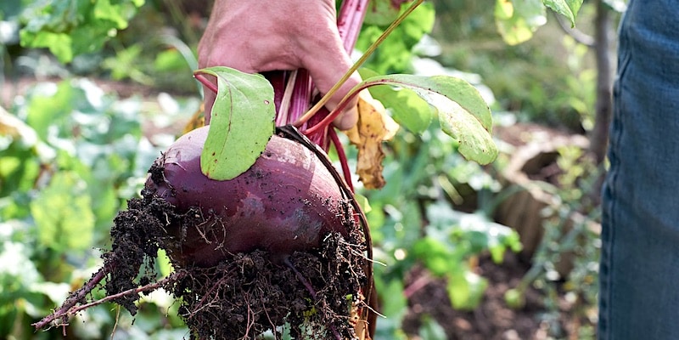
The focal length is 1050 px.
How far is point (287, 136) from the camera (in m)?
0.691
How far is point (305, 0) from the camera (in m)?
0.683
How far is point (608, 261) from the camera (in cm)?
87.3
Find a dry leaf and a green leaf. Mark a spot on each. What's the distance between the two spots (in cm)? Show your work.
Dry leaf: pixel (371, 139), depth ≈ 79.4 cm
Green leaf: pixel (452, 110), depth ≈ 64.7 cm
Gap in the image plane ≈ 4.8 cm
Depth gap = 79.4 − 64.7 = 14.7 cm
Total distance = √(gap in the image plane² + depth gap²) = √(4.8² + 14.7²) = 15.5 cm
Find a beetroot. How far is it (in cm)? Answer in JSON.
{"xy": [249, 201], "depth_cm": 65.3}
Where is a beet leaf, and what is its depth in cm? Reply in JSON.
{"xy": [237, 122], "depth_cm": 61.9}
